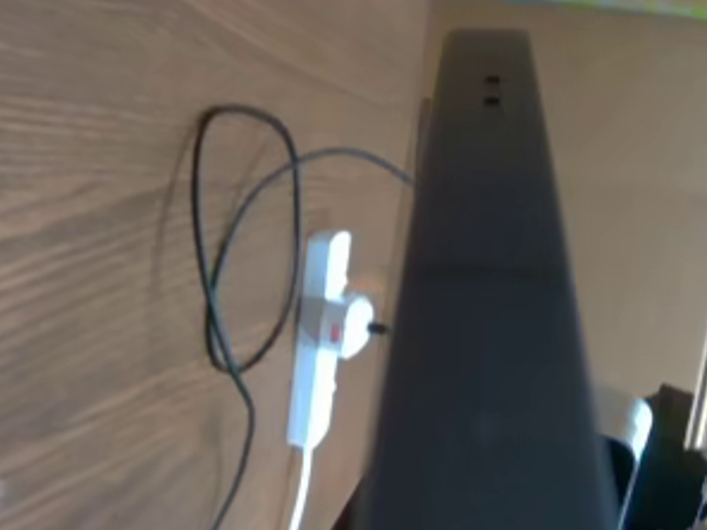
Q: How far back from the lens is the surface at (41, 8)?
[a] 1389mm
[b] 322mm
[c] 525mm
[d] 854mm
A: b
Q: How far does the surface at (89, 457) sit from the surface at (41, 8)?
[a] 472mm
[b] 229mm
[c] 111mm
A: b
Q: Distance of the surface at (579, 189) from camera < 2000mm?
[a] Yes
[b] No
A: a
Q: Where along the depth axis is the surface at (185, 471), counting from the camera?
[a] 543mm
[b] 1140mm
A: a
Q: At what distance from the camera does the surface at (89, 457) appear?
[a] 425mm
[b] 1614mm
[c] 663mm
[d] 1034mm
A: a
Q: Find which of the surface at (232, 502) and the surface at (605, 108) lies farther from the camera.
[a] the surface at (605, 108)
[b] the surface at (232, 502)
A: a
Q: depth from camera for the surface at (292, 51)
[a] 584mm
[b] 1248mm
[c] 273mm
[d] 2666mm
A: a
